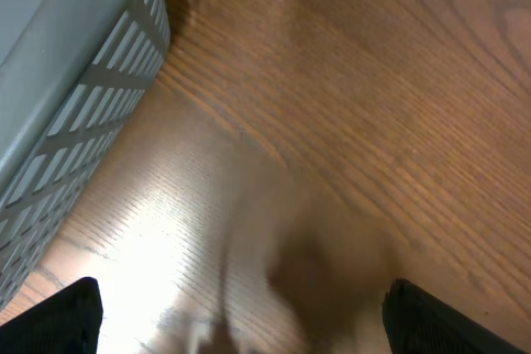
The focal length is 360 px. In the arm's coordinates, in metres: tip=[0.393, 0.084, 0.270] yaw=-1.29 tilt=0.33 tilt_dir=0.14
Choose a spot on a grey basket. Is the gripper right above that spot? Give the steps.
Grey basket: pixel (19, 117)
Spot straight below the gripper: (226, 168)
Gap right in the picture ≈ -0.067 m
Gap up in the picture ≈ 0.048 m
Picture right, in the arm's axes = (cos(yaw), sin(yaw)) = (cos(-1.29), sin(-1.29)) = (0.277, -0.961)
Picture up, in the arm's axes = (-sin(yaw), cos(yaw)) = (0.961, 0.277)
Move = gap right × picture right + gap up × picture up = -0.067 × (0.277, -0.961) + 0.048 × (0.961, 0.277) = (0.028, 0.078) m
Target = tip + move = (0.393, 0.084) + (0.028, 0.078) = (0.421, 0.162) m
Distance to move = √(0.028² + 0.078²) = 0.083 m
Lined up (within 0.02 m)? 0.083 ≥ 0.02, so no
